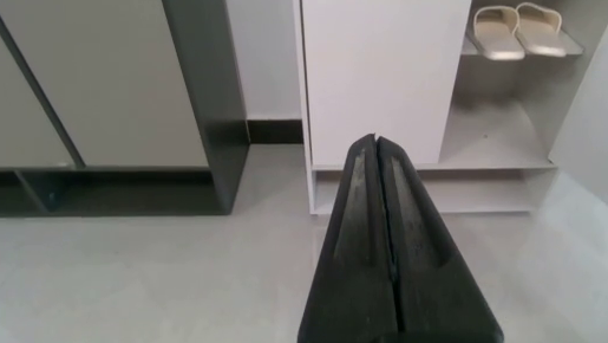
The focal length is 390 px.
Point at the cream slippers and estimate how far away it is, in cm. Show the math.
Position in the image: (523, 31)
Edge pixels: (471, 35), (559, 28)
Size in pixels = sqrt((559 - 471)^2 + (35 - 28)^2) = 88 px
Real size: about 15.8 cm
Distance from the camera = focal length * real size / size in pixels = 390 * 15.8 / 88 = 70.0 cm
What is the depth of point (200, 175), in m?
0.860
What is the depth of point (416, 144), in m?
0.722
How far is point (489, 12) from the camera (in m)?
0.713
